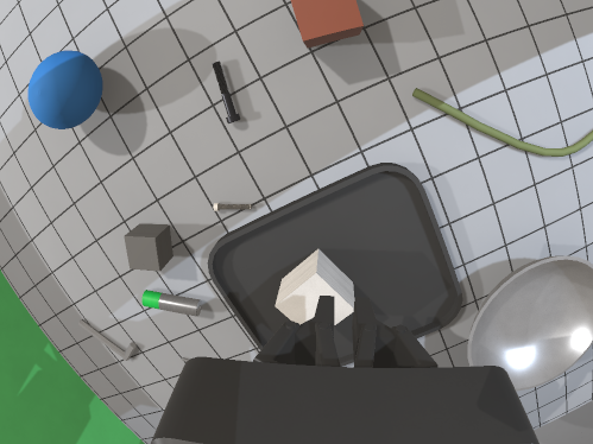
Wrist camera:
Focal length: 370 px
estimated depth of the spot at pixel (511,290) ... 266 millimetres
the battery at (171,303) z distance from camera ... 288 millimetres
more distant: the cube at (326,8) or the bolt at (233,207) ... The bolt
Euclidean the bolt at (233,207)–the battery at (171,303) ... 98 millimetres
